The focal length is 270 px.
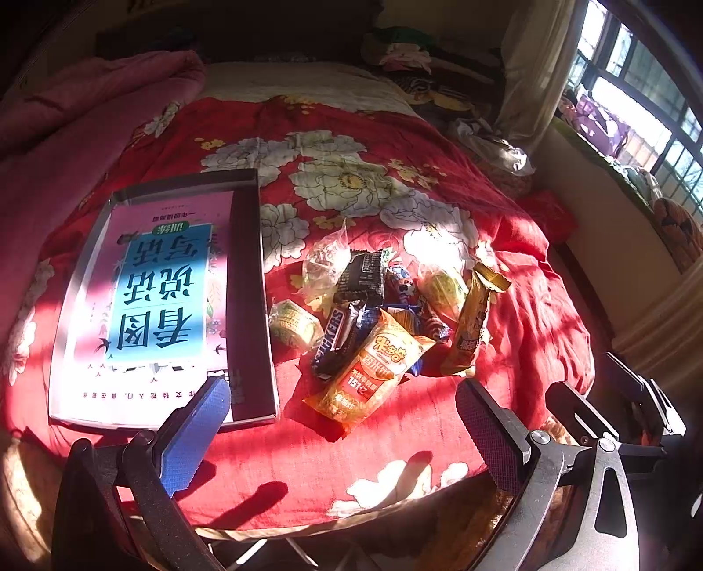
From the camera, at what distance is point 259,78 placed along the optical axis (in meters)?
0.775

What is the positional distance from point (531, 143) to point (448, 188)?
4.576 ft

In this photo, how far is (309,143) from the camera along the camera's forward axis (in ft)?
1.383

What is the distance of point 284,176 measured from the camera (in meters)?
0.354

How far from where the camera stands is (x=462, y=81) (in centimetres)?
115.7

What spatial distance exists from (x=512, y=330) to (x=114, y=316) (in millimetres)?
435

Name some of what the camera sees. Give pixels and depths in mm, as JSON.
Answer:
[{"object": "box", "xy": [246, 272], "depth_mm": 257}, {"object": "top orange packet", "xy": [374, 366], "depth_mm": 196}]

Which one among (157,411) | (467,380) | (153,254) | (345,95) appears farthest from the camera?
(345,95)

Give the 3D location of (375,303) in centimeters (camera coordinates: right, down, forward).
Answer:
(2.5, 0.2, 23.7)

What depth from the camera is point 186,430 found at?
7.3 centimetres

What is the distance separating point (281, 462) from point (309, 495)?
0.035 meters

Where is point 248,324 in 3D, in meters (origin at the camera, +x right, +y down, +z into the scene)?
(-0.086, 0.021, 0.229)

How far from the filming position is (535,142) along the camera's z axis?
1.119 m

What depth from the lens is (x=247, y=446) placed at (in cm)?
17.7

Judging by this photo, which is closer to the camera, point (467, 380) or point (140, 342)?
point (467, 380)

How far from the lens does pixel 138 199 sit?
0.273 meters

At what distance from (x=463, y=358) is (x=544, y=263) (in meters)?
0.307

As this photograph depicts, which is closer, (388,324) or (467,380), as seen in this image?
(467,380)
